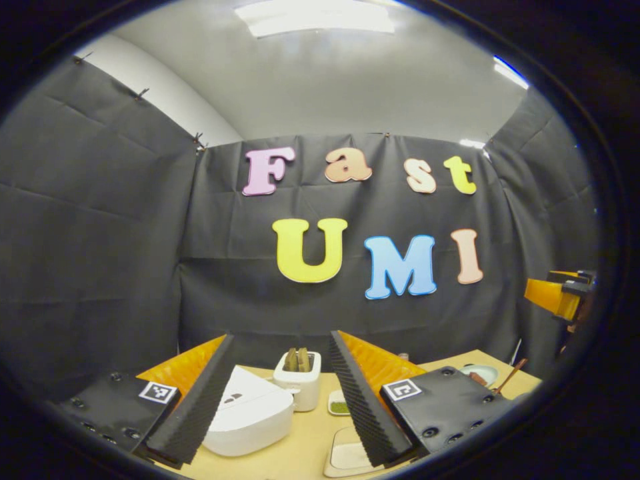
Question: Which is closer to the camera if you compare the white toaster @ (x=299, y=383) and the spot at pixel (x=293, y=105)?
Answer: The white toaster @ (x=299, y=383) is the nearer one.

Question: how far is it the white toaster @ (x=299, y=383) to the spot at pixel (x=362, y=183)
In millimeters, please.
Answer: Roughly 1017 millimeters in a straight line.

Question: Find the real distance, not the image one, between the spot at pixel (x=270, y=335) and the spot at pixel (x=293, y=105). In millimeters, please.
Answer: It comes to 2782 millimeters.

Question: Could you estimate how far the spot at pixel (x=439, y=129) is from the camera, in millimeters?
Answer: Its depth is about 2246 millimeters.

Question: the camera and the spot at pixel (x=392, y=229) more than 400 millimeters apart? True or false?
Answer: True.

